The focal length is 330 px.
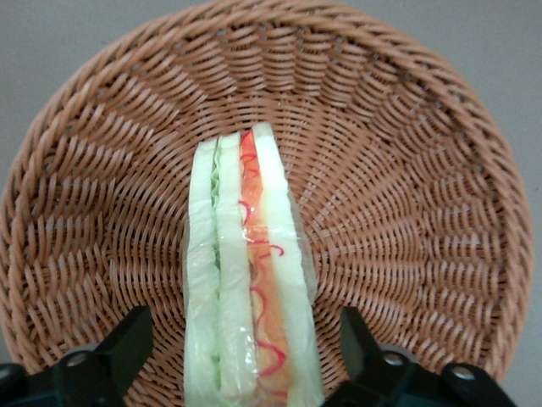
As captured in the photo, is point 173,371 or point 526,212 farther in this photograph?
point 173,371

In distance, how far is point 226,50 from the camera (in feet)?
0.594

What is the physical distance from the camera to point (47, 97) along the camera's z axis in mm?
217

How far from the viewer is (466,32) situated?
23.0cm

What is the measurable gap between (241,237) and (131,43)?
4.56 inches

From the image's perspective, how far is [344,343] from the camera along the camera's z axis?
0.461ft

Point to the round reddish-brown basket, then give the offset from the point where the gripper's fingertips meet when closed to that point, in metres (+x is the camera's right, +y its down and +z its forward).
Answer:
[406,204], offset (0.102, -0.055, 0.058)

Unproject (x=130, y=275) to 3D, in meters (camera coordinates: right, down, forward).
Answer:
(-0.095, 0.045, 0.219)

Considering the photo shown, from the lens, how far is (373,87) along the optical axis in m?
0.193

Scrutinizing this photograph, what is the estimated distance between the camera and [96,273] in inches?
8.50

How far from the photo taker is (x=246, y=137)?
17.6cm

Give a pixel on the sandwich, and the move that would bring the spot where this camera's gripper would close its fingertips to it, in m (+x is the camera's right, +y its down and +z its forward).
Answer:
(250,281), offset (0.003, -0.024, -0.035)

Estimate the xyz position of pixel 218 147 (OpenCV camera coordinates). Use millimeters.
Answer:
(-30, -33, 176)

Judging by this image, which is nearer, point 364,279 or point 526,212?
point 526,212

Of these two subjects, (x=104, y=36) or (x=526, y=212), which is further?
(x=104, y=36)

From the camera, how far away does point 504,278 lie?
18.6cm

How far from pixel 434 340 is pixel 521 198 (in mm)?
103

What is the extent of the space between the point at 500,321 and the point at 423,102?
132mm

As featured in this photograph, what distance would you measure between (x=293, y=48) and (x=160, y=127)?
0.095 metres
